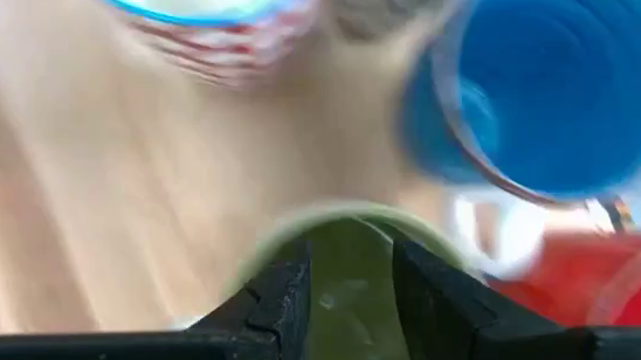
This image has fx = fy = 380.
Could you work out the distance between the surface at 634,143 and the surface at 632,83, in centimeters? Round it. 2 centimeters
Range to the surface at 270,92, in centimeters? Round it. 21 centimeters
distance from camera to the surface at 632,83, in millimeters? 138 millimeters
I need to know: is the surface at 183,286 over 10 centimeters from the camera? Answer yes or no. Yes
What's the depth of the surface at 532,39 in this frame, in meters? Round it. 0.17 meters
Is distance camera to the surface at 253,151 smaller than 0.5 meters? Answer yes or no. Yes
